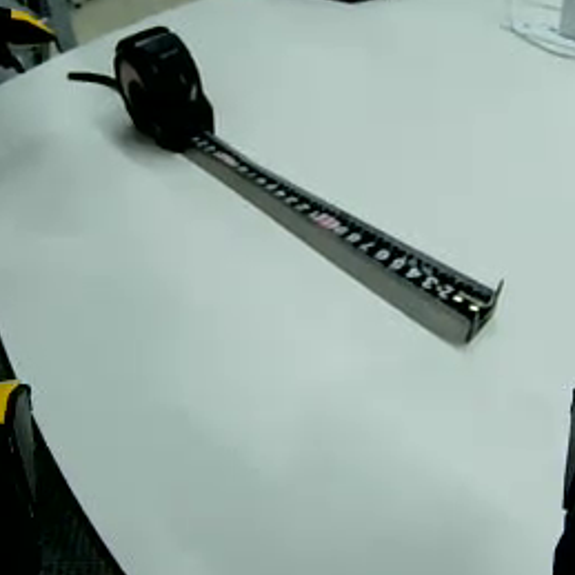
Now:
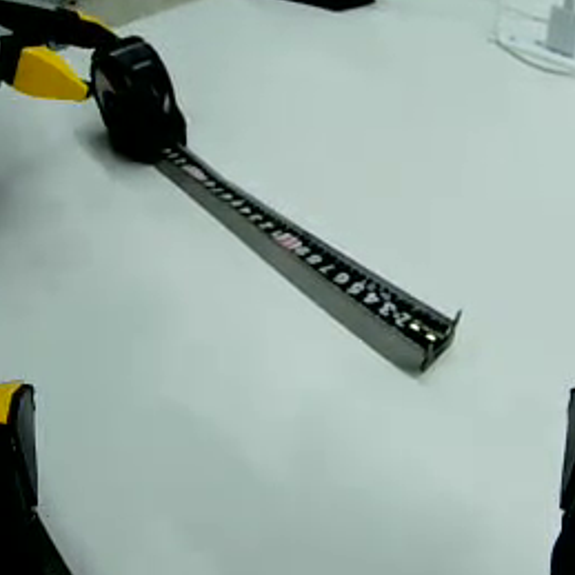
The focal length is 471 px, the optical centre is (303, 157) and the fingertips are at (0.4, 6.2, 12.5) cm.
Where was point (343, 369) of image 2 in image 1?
[380, 346]
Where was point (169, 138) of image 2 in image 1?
[198, 126]
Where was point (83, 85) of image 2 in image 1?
[107, 76]
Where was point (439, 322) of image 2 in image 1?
[482, 293]
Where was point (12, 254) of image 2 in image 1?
[40, 244]
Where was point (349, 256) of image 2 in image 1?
[388, 233]
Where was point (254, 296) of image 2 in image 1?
[288, 276]
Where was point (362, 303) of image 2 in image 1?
[405, 277]
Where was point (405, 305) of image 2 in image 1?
[447, 278]
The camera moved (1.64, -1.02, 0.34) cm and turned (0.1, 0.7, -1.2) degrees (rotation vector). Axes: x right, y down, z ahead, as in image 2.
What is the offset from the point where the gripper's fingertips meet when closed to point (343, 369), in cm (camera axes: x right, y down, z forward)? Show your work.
Match in image 1: (380, 346)
Lens distortion: too large to triangulate
Estimated depth ≈ 19.4 cm
Right of the camera ≈ 1.8 cm
Down from the camera ≈ 9.5 cm
From the fingertips = (right, down, depth) − fingertips = (1.8, 9.5, 19.4) − (0.4, 6.2, 12.5) = (1.4, 3.3, 6.9) cm
Would closing now pinch that exact spot? no
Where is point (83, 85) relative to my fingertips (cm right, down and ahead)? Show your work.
Match in image 1: (107, 76)
Lens distortion: too large to triangulate
Estimated depth ≈ 24.5 cm
Right of the camera ≈ -12.5 cm
Down from the camera ≈ -4.1 cm
From the fingertips = (right, down, depth) − fingertips = (-12.5, -4.1, 24.5) − (0.4, 6.2, 12.5) = (-12.9, -10.3, 12.0) cm
Would closing now pinch that exact spot? no
